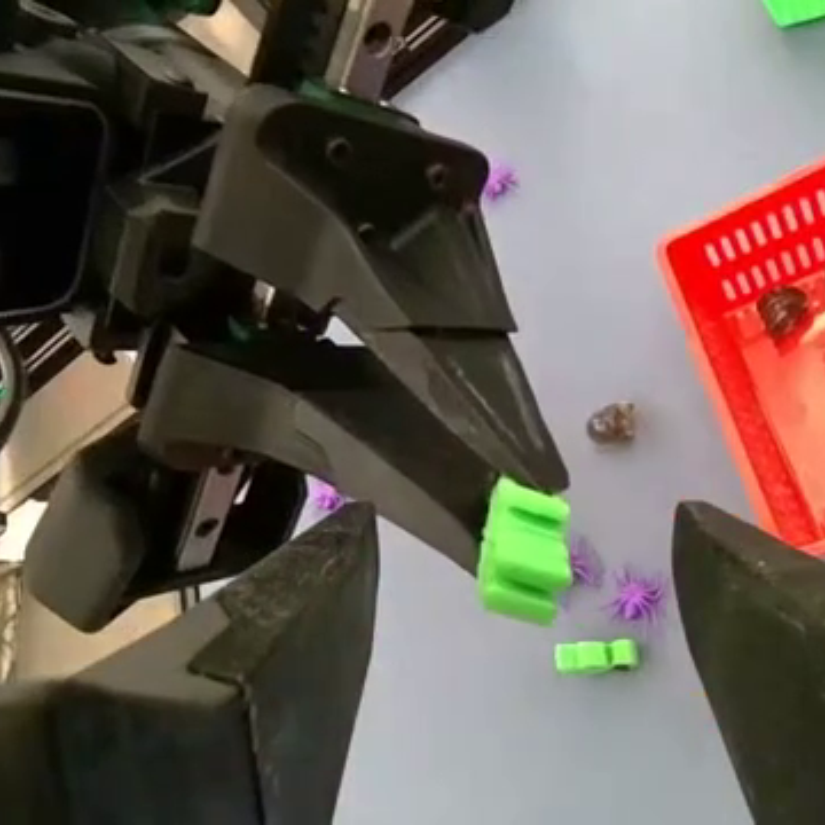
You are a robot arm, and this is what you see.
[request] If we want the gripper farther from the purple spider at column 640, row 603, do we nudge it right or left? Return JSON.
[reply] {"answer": "left"}
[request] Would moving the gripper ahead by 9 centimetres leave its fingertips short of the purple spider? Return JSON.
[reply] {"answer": true}
